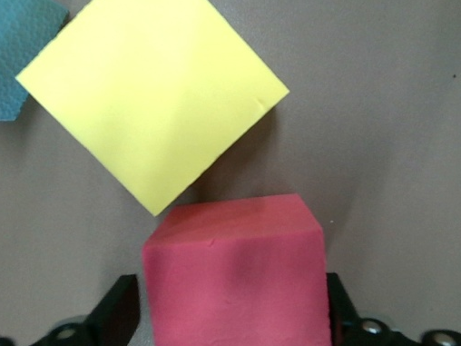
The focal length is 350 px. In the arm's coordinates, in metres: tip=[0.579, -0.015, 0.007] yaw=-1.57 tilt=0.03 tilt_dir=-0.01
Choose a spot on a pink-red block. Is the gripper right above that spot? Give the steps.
Pink-red block: at (235, 268)
Going straight down, the gripper lands at: (229, 283)
Gap right in the image ≈ 0.005 m
Gap up in the image ≈ 0.026 m
Image right, in the arm's axes = (cos(yaw), sin(yaw)) = (cos(-1.57), sin(-1.57)) = (0.001, -1.000)
Image up, in the arm's axes = (-sin(yaw), cos(yaw)) = (1.000, 0.001)
Move = gap right × image right + gap up × image up = 0.005 × (0.001, -1.000) + 0.026 × (1.000, 0.001) = (0.026, -0.005) m
Target = tip + move = (0.579, -0.015) + (0.026, -0.005) = (0.605, -0.020) m
Length of the move = √(0.026² + (-0.005)²) = 0.026 m
Lined up (within 0.02 m)? 0.026 ≥ 0.02, so no
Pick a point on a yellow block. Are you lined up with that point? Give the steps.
Yellow block: at (148, 77)
Going straight down, the gripper lands at: (229, 283)
Gap right in the image ≈ -0.021 m
Gap up in the image ≈ 0.089 m
Image right, in the arm's axes = (cos(yaw), sin(yaw)) = (cos(-1.57), sin(-1.57)) = (0.001, -1.000)
Image up, in the arm's axes = (-sin(yaw), cos(yaw)) = (1.000, 0.001)
Move = gap right × image right + gap up × image up = -0.021 × (0.001, -1.000) + 0.089 × (1.000, 0.001) = (0.089, 0.021) m
Target = tip + move = (0.579, -0.015) + (0.089, 0.021) = (0.668, 0.006) m
Length of the move = √(0.089² + 0.021²) = 0.091 m
Lined up (within 0.02 m)? 0.091 ≥ 0.02, so no
